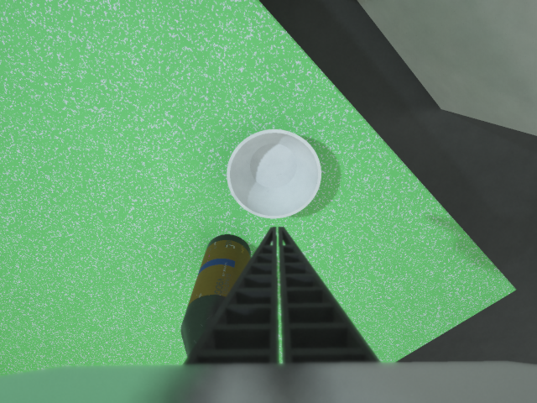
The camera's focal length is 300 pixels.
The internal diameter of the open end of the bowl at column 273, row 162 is 10 cm.
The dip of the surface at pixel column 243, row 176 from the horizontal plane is 53 deg.
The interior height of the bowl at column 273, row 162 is 4 cm.
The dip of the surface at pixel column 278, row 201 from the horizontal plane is 56 deg.
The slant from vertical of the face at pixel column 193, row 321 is 26 deg.
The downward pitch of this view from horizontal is 65 deg.
